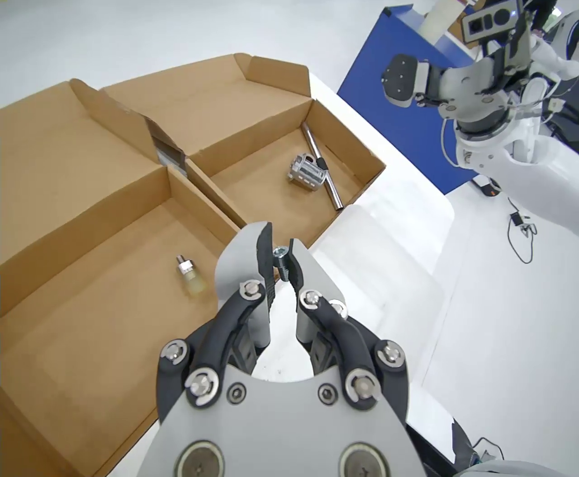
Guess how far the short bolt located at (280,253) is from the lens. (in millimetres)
It's 131 mm away.
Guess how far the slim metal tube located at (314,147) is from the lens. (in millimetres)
It's 464 mm away.
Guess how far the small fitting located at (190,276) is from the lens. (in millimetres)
It's 284 mm away.
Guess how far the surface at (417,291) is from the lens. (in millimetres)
It's 353 mm away.
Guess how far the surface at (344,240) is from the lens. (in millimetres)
It's 413 mm away.
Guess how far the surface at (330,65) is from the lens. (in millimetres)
It's 1920 mm away.
